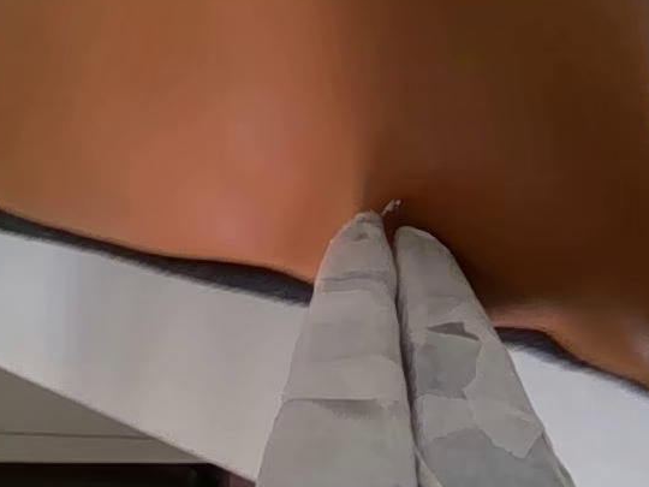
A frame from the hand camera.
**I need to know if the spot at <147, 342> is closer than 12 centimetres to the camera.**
No

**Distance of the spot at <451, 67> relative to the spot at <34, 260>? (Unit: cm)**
I'd say 28.0 centimetres.

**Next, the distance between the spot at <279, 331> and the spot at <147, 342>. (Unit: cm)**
Around 6.9 centimetres, point to point.

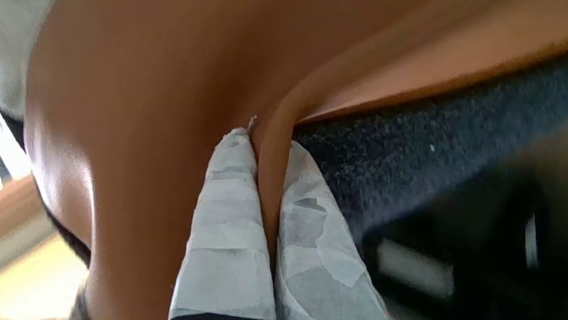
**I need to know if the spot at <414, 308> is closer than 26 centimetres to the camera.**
No

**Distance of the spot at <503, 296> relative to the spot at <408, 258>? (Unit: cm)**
I'd say 8.1 centimetres.

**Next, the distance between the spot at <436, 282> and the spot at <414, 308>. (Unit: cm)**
Around 3.1 centimetres, point to point.

